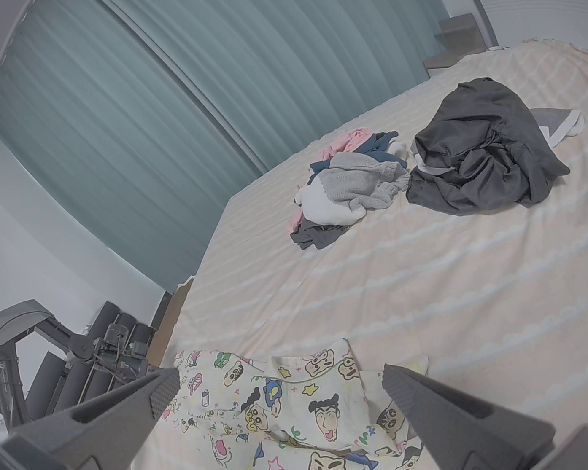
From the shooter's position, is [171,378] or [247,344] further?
[247,344]

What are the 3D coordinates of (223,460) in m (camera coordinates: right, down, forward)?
(-0.102, 0.344, 0.218)

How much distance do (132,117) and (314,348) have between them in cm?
173.9

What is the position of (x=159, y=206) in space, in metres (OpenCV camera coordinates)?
(-1.098, -0.255, 1.601)

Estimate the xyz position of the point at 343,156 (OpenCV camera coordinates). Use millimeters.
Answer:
(120, -192, 520)

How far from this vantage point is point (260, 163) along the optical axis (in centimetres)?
147.3

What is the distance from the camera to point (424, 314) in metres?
0.267

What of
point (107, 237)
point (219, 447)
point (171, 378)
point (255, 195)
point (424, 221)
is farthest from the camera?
point (107, 237)

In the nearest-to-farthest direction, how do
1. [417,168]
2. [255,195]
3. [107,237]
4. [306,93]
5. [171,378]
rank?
[171,378], [417,168], [255,195], [306,93], [107,237]

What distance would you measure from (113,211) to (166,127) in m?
0.893

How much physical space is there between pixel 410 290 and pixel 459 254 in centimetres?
9.7

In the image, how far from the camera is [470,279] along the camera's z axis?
0.258 meters

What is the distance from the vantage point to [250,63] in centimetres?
113.0

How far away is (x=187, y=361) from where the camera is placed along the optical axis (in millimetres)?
447

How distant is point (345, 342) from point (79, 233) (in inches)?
91.51

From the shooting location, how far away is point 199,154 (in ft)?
4.653

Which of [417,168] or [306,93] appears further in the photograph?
[306,93]

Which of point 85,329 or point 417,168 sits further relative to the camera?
point 85,329

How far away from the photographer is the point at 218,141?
4.509 feet

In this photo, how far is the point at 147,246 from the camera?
1760 millimetres

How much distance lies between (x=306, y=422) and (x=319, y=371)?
0.088 m

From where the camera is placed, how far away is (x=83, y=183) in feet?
4.358

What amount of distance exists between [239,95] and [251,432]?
1.548m
